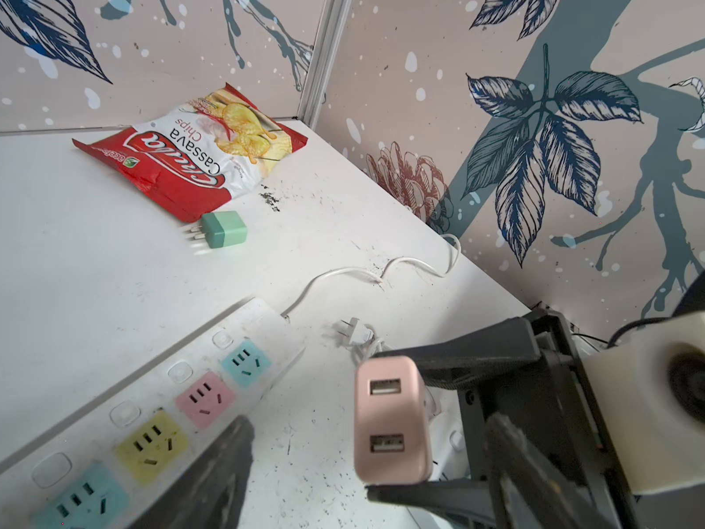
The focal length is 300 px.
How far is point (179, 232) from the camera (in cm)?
38.1
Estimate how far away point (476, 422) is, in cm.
16.8
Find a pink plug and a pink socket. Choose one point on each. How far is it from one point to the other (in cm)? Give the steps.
Pink plug: at (392, 421), depth ≈ 11.0 cm
Pink socket: at (205, 399), depth ≈ 24.5 cm
Offset in the image plane ≈ 15.2 cm
Depth offset = 24.5 − 11.0 = 13.5 cm
Total distance = √(offset in the image plane² + depth offset²) = √(15.2² + 13.5²) = 20.3 cm
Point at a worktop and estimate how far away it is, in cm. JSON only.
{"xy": [61, 238], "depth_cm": 31.5}
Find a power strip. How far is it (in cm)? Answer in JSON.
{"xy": [239, 329], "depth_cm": 29.6}
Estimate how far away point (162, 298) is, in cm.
31.7
